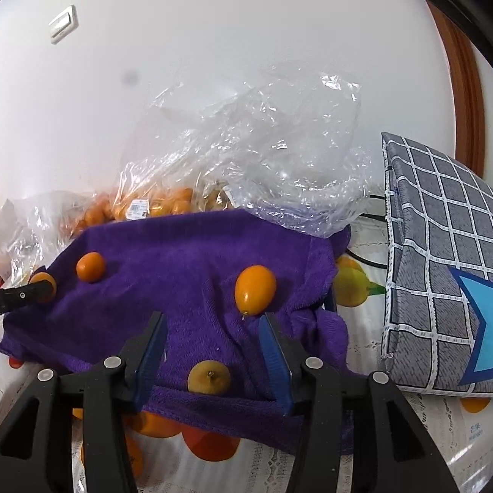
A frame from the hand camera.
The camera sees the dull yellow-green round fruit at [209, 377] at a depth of 122mm.
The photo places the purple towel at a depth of 255mm.
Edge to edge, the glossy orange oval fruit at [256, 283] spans 31mm.
